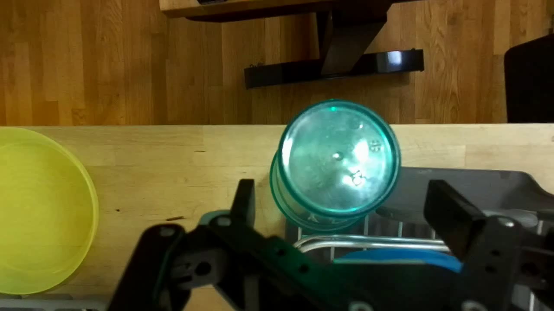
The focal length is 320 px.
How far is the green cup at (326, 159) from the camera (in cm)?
16.5
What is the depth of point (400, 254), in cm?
21.9
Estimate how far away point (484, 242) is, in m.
0.096
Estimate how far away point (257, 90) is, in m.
1.224
